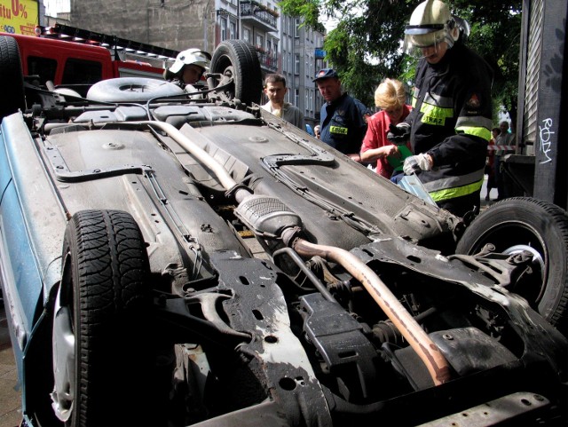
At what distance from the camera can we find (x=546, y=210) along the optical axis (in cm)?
263

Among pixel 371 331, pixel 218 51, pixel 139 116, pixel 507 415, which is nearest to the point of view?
pixel 507 415

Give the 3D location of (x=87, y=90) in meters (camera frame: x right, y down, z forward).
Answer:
(-1.85, -1.15, 5.41)

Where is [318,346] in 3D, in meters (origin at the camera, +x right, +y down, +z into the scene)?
(0.12, 0.46, 2.00)

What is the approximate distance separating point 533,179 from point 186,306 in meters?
4.11

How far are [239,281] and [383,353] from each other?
66cm

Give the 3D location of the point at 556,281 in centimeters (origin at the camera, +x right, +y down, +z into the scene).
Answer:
(120, 30, 254)

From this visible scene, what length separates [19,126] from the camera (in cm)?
384

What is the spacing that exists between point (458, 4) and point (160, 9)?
28.5m

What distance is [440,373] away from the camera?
2004 millimetres

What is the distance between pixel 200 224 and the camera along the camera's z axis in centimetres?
301

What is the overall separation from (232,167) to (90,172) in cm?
88

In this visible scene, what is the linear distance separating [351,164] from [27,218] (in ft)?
7.22

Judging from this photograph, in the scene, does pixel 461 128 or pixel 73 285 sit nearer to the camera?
pixel 73 285

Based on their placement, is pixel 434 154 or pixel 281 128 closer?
pixel 434 154

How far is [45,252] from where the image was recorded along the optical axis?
2.62 m

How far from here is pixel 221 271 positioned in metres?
2.48

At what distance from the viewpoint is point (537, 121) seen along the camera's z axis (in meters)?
4.77

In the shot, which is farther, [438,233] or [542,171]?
[542,171]

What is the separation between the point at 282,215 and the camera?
298 cm

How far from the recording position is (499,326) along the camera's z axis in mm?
2531

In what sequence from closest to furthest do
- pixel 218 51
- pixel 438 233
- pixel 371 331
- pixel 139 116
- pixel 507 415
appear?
pixel 507 415 → pixel 371 331 → pixel 438 233 → pixel 139 116 → pixel 218 51

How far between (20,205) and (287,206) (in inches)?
56.9
